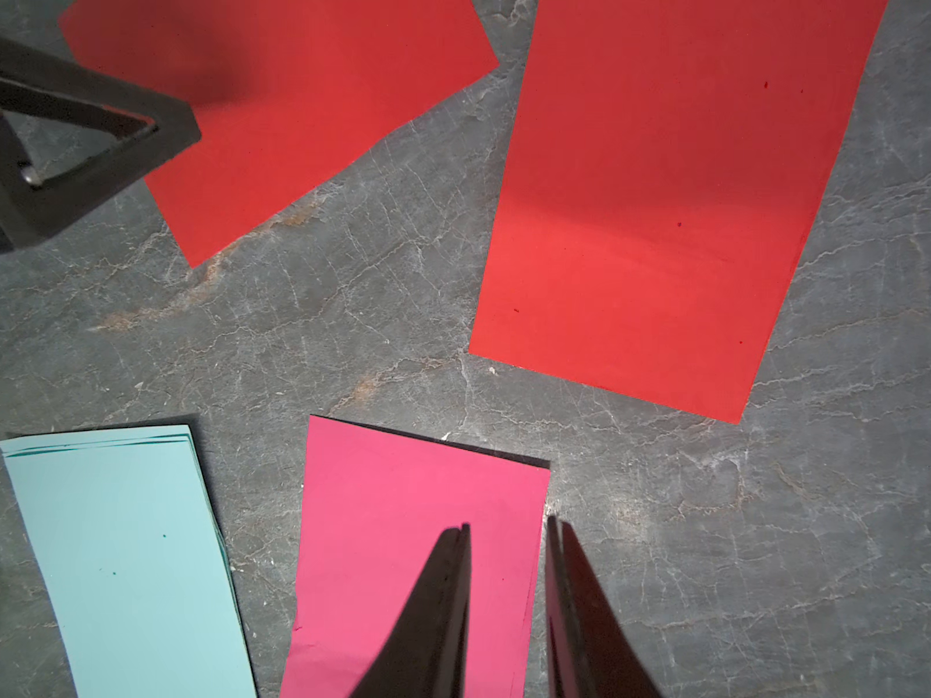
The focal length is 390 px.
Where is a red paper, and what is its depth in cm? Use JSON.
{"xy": [686, 103], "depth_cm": 19.2}
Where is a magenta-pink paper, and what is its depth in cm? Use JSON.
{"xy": [391, 488], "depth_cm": 24.0}
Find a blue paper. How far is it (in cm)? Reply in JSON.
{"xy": [109, 488], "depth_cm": 26.1}
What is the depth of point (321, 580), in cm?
25.5
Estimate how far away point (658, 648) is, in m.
0.236
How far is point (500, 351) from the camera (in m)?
0.221
